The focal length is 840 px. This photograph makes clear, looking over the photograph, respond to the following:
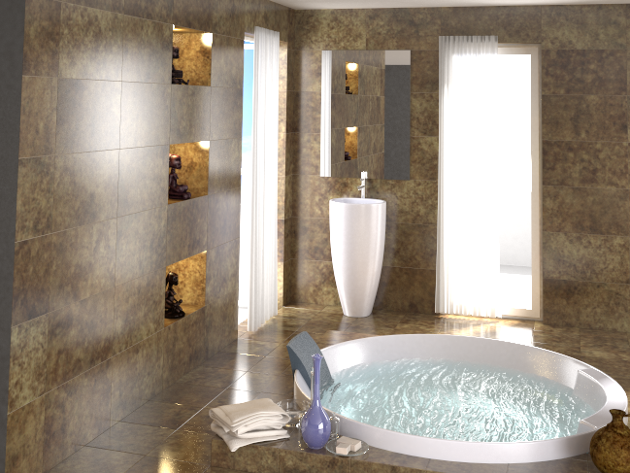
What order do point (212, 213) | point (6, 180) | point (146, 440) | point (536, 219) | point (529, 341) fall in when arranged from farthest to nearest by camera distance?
point (536, 219)
point (529, 341)
point (212, 213)
point (146, 440)
point (6, 180)

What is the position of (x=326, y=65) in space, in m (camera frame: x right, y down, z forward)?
(0.10, -1.44, 7.07)

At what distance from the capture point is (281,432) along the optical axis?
167 inches

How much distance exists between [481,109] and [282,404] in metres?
3.26

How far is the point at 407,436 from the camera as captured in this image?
410 cm

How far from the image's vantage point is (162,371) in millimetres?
5202

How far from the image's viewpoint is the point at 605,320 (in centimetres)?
676

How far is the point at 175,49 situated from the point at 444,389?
2.56 m

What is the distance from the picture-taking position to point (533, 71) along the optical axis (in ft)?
22.0

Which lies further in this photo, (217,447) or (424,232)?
(424,232)

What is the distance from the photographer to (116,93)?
4.35 meters

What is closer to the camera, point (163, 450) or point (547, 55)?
point (163, 450)

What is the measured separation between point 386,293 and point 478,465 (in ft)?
10.7

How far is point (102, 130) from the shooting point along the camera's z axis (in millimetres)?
4258

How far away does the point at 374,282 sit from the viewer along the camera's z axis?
22.7 feet

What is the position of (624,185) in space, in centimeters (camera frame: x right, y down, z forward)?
(237, -40, 656)

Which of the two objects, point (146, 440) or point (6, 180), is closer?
point (6, 180)

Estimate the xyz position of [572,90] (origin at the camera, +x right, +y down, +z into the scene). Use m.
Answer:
(2.02, -1.13, 6.55)

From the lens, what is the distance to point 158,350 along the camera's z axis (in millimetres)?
5129

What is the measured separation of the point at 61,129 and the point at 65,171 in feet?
0.67

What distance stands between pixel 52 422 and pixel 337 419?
1312mm

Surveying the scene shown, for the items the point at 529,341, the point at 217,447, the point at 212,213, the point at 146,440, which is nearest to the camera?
the point at 217,447

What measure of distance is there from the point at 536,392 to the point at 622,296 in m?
1.98
